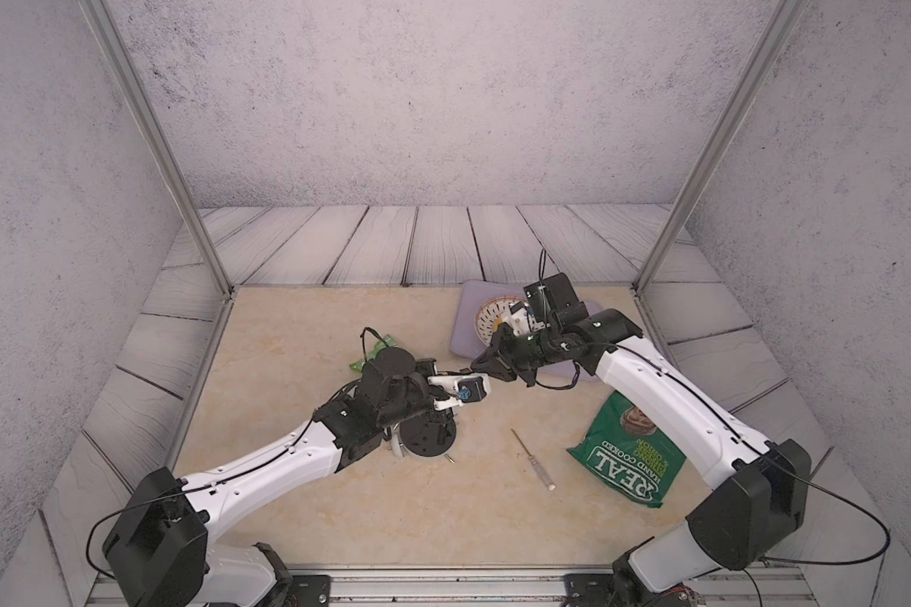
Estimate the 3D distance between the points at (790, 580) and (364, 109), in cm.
118.5
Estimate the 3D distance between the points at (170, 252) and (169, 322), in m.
0.160
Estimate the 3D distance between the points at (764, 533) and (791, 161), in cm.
68.4
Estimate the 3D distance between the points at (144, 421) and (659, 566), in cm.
94.5
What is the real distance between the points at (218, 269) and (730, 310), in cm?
123.9
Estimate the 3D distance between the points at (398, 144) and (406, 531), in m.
0.795
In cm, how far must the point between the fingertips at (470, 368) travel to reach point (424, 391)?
14.5
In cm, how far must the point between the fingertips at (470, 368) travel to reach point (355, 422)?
26.2
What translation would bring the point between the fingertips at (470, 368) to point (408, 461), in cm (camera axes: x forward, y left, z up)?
13.0, 10.8, -20.8
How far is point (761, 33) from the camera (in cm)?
80.1
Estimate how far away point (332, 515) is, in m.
0.841
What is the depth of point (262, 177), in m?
1.023
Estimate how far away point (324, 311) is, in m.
1.199
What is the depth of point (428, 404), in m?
0.665
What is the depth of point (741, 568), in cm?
44.1
